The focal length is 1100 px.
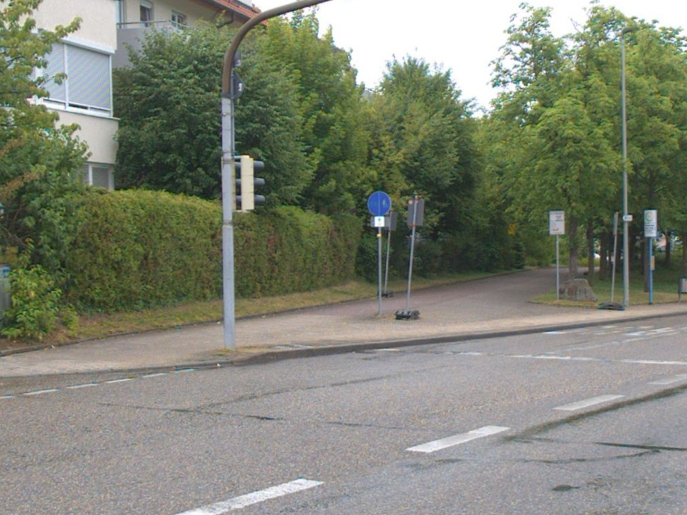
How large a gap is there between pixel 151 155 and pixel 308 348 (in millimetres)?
11305

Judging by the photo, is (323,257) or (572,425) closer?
(572,425)

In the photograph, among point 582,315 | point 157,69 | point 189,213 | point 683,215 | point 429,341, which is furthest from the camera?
point 683,215

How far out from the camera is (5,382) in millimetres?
14169

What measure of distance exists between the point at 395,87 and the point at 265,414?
125ft

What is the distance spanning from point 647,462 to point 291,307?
21.6m

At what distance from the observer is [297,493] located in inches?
288

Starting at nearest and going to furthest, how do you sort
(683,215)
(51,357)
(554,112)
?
(51,357) → (554,112) → (683,215)

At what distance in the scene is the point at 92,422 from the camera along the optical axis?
10.8 metres

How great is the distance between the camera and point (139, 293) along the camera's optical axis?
75.2ft

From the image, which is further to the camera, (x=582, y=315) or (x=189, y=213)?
(x=582, y=315)

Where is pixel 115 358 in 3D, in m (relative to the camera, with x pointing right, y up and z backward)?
(-3.46, -1.46, -16.85)

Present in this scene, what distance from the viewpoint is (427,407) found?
11.7 meters

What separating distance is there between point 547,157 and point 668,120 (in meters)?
5.79

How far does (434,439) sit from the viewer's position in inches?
372

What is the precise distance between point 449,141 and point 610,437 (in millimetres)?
36436

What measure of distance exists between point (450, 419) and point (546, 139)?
94.3 feet

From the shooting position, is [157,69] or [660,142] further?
[660,142]

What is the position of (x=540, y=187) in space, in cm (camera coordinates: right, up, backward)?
(664, 226, -3697)

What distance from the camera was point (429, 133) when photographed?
41841mm

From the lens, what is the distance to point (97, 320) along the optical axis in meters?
20.5

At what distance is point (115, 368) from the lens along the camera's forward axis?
621 inches

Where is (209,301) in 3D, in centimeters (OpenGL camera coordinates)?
(-320, -101, -2653)
